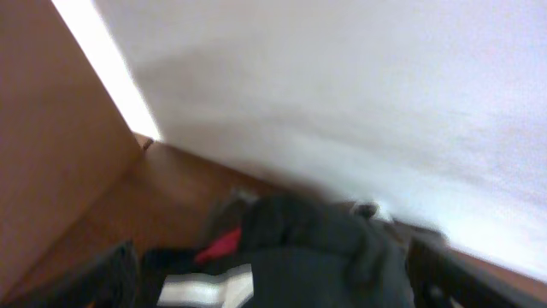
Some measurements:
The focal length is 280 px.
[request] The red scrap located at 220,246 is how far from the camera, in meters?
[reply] 0.245 meters
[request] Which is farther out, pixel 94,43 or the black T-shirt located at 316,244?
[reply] pixel 94,43
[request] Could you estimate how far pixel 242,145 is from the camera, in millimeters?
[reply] 357 millimeters
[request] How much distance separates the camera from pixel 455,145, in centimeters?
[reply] 22.6 centimeters
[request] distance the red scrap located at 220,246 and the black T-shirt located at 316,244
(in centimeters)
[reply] 8.4 centimeters
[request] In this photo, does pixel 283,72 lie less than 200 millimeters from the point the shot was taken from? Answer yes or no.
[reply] no
